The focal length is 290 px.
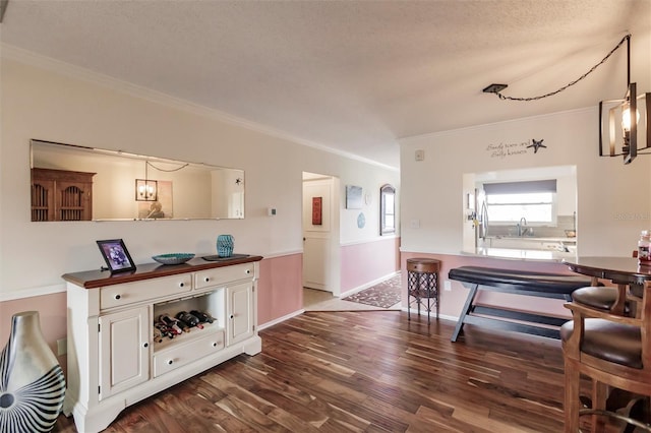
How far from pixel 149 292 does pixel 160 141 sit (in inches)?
51.1

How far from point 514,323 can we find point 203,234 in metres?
3.22

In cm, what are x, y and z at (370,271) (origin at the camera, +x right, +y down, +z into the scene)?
(88, 108, 573)

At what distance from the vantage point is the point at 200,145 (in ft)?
9.48

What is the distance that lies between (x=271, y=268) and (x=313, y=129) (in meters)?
1.80

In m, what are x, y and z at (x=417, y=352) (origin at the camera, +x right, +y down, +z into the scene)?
(0.90, 1.33, 2.88)

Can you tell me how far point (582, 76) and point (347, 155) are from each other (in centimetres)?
314

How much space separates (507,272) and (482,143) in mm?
1549

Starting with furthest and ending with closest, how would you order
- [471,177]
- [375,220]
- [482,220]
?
[375,220]
[482,220]
[471,177]

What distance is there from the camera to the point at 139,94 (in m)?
2.45

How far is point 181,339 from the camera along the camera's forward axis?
240 centimetres

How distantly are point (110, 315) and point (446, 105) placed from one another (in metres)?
3.26

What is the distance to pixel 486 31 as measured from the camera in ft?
5.58

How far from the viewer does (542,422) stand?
1.88 meters

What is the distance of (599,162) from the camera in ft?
9.73

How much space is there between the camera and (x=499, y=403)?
2.09m

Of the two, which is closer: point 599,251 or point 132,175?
point 132,175

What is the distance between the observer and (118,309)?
6.48ft

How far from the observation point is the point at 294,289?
3.98m

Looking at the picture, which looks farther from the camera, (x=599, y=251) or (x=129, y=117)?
(x=599, y=251)

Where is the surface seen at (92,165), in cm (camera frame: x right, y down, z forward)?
(-174, -38, 219)

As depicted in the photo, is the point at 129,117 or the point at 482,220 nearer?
the point at 129,117

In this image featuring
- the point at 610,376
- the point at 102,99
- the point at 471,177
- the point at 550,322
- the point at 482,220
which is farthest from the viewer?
the point at 482,220
